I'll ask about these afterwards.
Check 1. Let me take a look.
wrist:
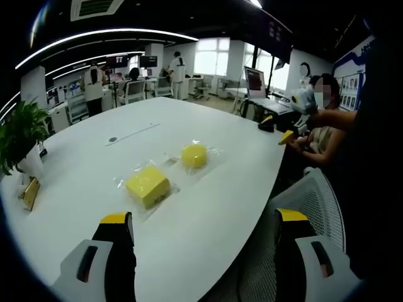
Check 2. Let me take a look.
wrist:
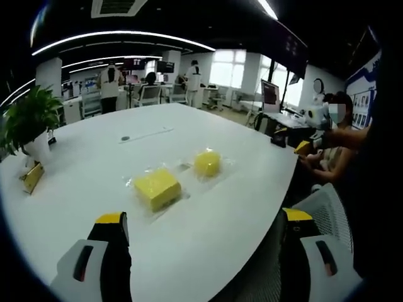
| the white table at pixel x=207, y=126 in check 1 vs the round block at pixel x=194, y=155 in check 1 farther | white table |
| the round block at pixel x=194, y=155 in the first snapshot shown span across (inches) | 3.0 |
